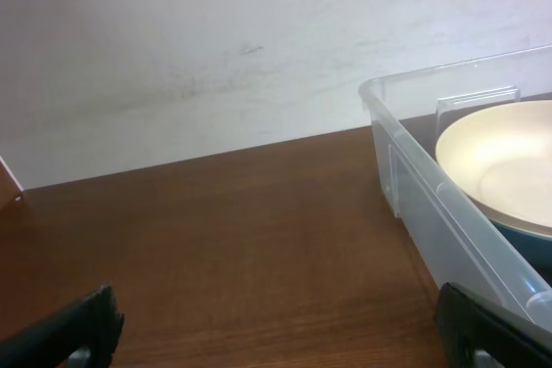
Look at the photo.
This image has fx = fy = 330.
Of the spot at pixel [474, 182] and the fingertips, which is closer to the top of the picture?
The spot at pixel [474, 182].
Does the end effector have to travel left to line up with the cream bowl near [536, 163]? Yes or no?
No.
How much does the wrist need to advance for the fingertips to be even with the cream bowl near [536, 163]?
10.2 inches.
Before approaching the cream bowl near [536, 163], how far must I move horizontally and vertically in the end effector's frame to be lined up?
10.8 inches to the right; 2.5 inches down.
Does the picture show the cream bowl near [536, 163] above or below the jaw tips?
Above.
